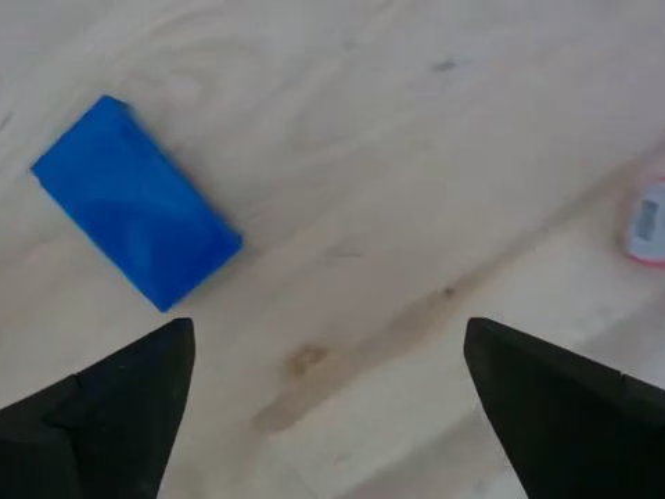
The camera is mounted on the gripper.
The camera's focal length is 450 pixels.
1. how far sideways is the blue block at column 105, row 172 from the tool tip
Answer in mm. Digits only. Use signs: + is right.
-63
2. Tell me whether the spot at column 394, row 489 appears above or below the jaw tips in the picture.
below
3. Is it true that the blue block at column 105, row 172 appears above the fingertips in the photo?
yes
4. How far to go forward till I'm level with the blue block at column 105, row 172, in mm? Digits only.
34
